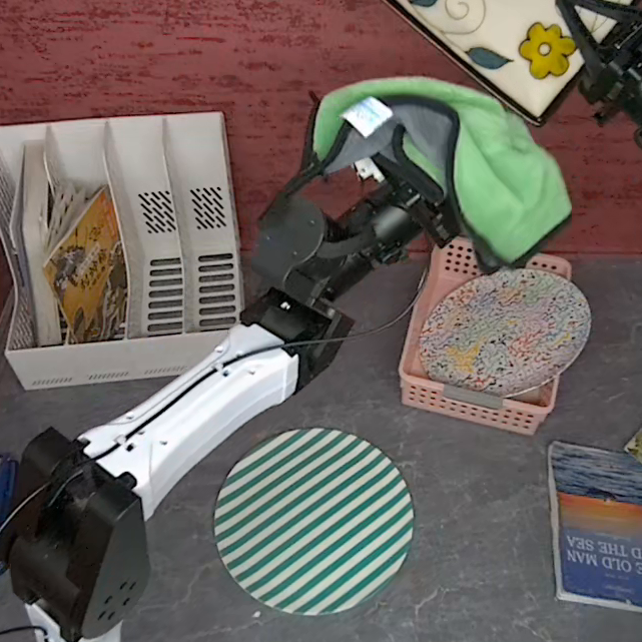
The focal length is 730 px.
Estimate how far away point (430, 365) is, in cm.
107.8
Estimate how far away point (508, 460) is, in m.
0.99
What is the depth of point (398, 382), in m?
1.00
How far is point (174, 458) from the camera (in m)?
0.52
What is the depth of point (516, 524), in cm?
93.8
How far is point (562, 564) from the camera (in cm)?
87.7
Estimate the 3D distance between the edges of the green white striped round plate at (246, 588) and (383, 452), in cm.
24.9
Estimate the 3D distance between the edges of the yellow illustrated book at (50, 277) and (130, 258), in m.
0.14
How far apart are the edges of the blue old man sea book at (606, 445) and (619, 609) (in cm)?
21.6
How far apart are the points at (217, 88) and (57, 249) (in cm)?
32.0
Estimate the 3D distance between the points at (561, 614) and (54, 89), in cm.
96.2
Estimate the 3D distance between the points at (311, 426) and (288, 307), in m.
0.42
